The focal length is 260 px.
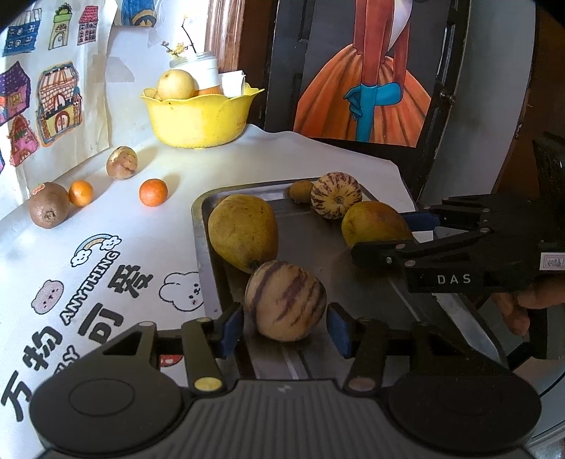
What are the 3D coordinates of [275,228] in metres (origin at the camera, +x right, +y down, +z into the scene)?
(-0.007, -0.013, 0.198)

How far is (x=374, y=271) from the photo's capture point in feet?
0.73

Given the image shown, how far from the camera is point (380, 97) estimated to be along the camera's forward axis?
772 millimetres

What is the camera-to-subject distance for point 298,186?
0.29 m

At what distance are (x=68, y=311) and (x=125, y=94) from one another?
1.213ft

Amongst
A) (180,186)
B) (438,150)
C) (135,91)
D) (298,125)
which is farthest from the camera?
(438,150)

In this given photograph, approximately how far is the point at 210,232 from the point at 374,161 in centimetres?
38.6

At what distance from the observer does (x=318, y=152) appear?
1.480 ft

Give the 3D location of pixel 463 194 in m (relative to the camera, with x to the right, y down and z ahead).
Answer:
(0.861, -0.245, 1.029)

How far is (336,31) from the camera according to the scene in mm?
575

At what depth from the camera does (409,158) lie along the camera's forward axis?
1.01 m

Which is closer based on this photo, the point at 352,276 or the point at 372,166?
the point at 352,276

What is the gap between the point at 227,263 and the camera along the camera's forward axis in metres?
0.21

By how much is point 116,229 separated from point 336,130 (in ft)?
2.54

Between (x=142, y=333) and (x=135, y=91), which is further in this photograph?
(x=135, y=91)

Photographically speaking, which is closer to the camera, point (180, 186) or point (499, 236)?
point (499, 236)

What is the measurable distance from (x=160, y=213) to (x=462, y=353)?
0.915 ft

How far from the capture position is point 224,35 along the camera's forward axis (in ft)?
1.26

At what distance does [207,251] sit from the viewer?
20.4 centimetres

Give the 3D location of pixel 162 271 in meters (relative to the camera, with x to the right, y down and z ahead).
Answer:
(-0.100, 0.022, 0.198)

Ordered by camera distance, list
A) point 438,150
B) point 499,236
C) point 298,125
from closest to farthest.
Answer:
point 499,236 < point 298,125 < point 438,150

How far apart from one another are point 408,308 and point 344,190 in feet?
0.41

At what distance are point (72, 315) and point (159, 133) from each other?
0.33m
